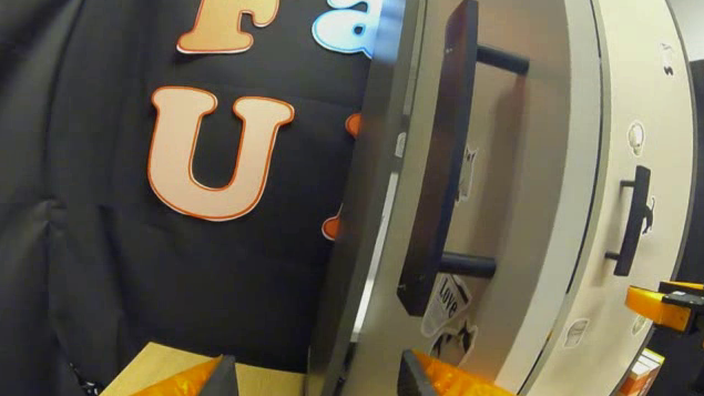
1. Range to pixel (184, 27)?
around 684mm
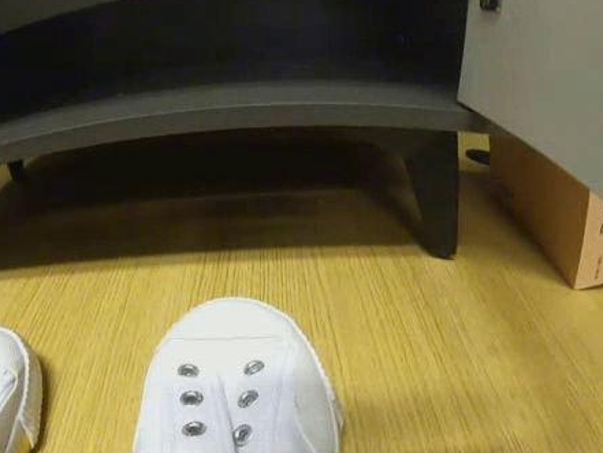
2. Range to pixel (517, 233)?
around 361mm
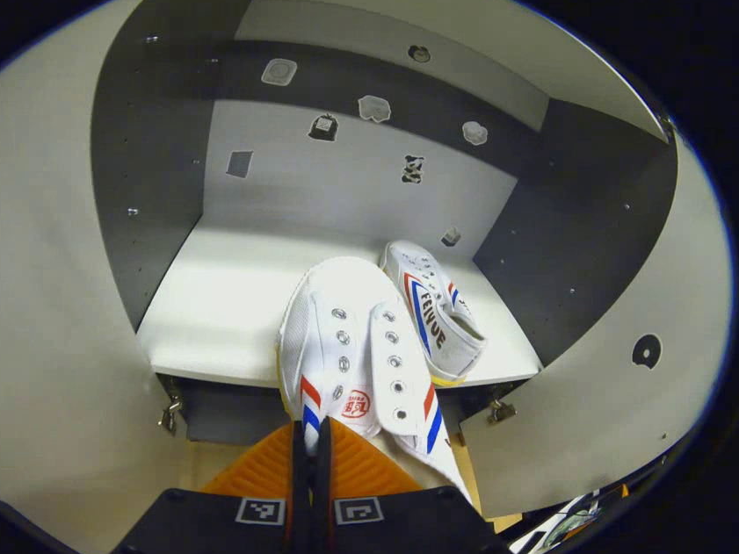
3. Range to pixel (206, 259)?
around 289mm
